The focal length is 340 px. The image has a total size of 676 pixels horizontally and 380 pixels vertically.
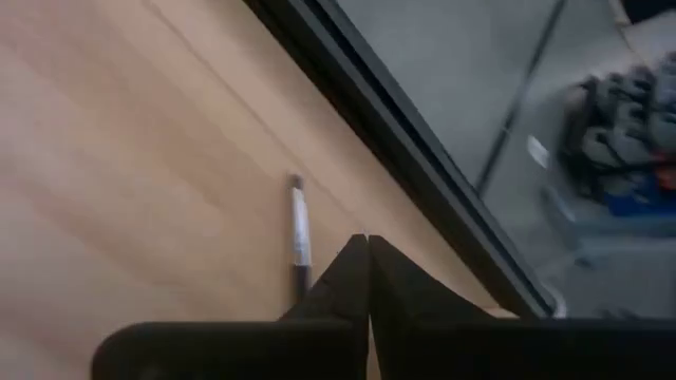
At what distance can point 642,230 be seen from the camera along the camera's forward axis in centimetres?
188.8

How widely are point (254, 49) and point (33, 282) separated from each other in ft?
0.375

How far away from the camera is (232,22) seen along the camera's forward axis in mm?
146

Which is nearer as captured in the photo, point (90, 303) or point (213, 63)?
point (90, 303)

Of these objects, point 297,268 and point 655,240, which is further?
point 655,240

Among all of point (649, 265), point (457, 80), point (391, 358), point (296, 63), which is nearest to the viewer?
point (391, 358)

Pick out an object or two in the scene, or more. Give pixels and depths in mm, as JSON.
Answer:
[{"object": "brush", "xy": [301, 240], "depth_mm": 148}]

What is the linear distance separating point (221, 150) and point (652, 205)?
296.4cm

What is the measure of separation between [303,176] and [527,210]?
209.4cm

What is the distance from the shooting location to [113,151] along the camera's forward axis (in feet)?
0.369

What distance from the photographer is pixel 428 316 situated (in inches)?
2.36

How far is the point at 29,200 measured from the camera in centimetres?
9.8

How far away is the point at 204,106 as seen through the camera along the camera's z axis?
133 mm

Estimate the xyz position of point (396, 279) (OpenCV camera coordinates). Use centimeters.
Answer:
(1.4, 1.9, 7.5)

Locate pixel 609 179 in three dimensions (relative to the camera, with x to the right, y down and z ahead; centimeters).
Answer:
(176.5, -7.3, 217.6)

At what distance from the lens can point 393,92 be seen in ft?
0.570

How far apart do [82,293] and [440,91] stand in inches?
68.41

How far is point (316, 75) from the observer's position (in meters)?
0.162
